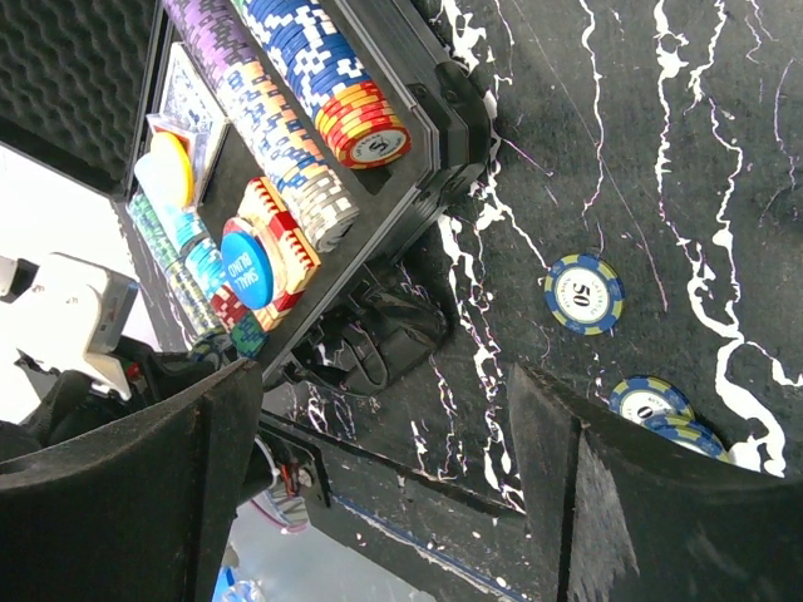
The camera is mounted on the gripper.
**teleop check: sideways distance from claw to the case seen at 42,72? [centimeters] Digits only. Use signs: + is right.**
-27.7

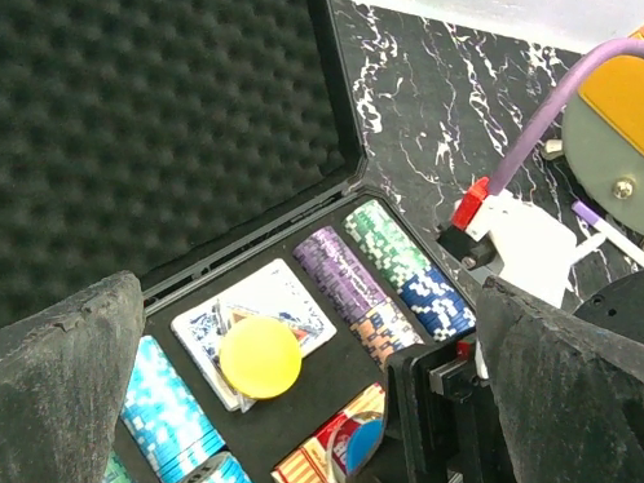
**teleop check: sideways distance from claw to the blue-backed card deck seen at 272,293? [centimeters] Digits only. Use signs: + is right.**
-2.8

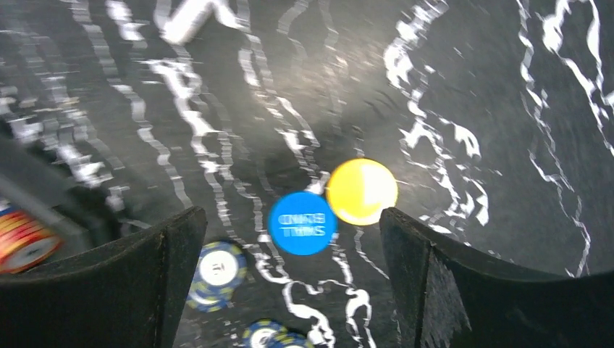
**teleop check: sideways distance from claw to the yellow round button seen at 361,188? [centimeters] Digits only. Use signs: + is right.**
4.8

